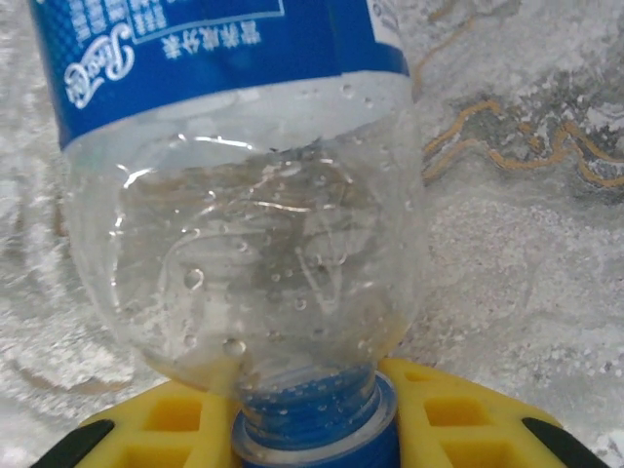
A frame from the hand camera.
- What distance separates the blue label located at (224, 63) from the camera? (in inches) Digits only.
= 2.3
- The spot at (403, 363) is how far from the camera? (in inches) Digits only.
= 3.4
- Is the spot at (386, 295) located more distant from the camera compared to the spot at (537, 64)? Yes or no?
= no
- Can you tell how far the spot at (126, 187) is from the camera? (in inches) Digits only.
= 2.5
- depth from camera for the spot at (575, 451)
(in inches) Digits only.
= 2.1
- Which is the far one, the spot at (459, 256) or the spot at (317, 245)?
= spot at (459, 256)
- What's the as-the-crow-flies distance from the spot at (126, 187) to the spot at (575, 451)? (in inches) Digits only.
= 3.1
